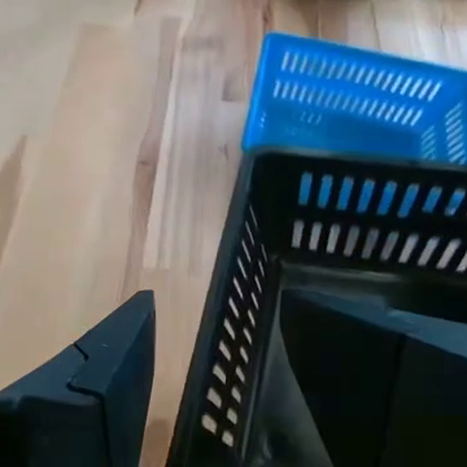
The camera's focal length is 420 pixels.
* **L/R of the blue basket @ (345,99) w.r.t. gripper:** Right.
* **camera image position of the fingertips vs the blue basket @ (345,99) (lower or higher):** Lower.
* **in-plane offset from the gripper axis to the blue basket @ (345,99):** Right by 11.7 cm and up by 4.0 cm.
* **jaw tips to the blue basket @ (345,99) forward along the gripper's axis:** 25.2 cm.
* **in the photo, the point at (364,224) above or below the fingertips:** Above.
